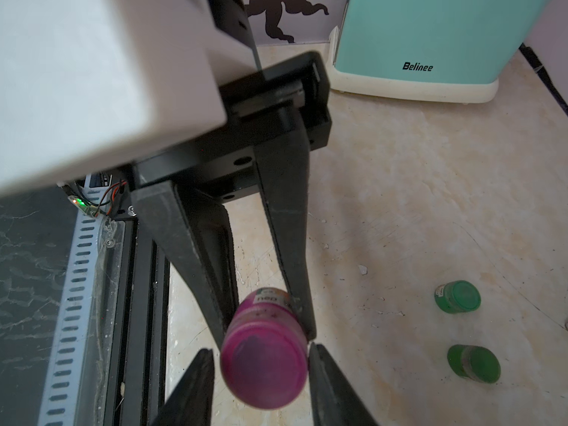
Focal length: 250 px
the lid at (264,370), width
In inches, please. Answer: 1.3
